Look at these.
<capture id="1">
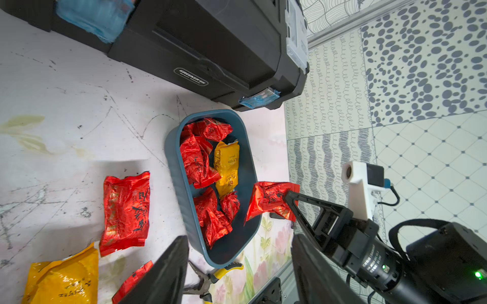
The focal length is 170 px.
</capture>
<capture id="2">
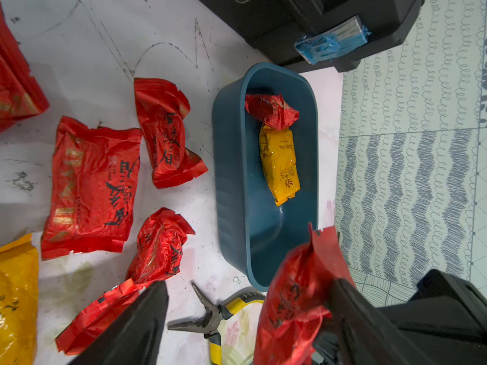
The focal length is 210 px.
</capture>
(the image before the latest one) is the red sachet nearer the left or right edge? left
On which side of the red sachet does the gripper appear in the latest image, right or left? right
